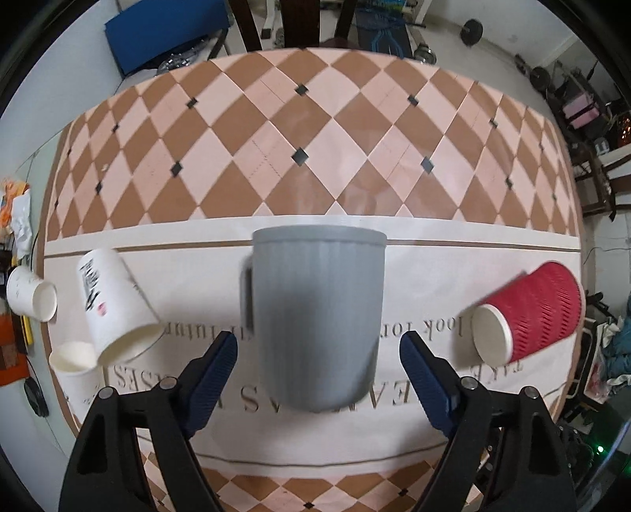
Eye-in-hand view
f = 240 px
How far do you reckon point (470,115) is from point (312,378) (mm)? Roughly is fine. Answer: around 319 mm
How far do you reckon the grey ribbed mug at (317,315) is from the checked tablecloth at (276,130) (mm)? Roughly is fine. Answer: around 179 mm
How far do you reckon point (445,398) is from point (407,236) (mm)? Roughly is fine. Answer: around 158 mm
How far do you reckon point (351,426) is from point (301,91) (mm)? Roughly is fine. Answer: around 334 mm
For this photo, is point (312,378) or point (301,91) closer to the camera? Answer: point (312,378)
